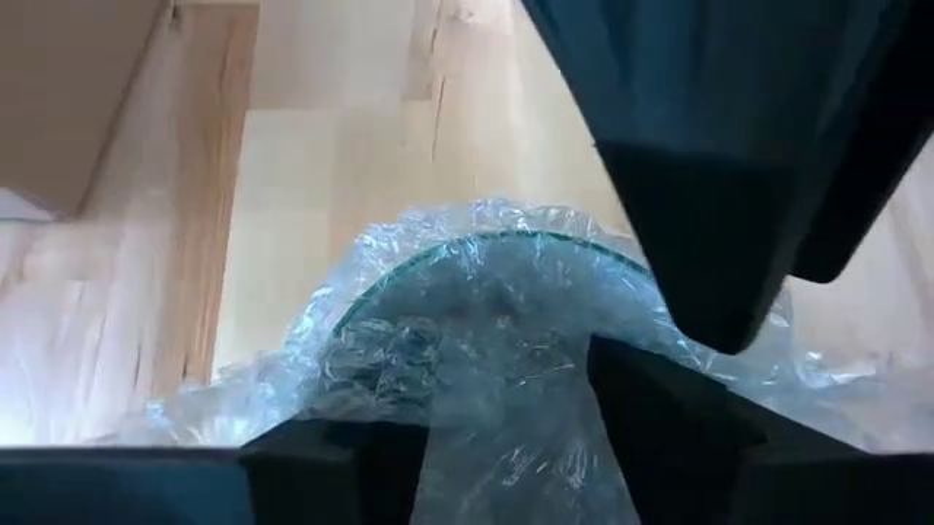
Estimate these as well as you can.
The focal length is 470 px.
> How far left or right should I steer the arm to line up with the plastic bag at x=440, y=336?
Left 1.7 cm.
> How far do you have to raise or lower the gripper, in its own frame, to point straight at the plastic bag?
Up 0.6 cm.
